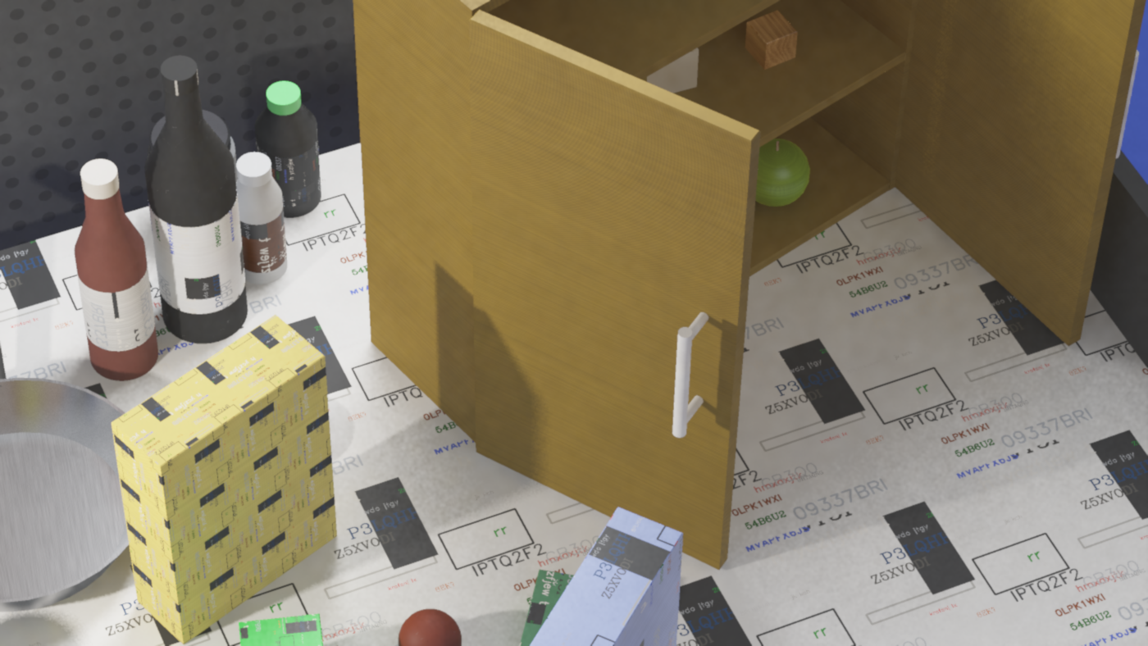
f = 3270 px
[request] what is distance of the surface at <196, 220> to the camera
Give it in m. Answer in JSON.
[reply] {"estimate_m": 2.77}
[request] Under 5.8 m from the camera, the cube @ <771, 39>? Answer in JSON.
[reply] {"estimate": true}
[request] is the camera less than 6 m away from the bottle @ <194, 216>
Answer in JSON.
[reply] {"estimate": true}
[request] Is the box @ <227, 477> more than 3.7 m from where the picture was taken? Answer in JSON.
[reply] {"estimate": false}
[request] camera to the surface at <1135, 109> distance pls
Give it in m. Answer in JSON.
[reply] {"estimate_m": 4.14}
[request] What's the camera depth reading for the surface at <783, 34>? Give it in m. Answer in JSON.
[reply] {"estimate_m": 2.86}
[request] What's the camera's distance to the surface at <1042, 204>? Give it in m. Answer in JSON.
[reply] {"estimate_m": 2.83}
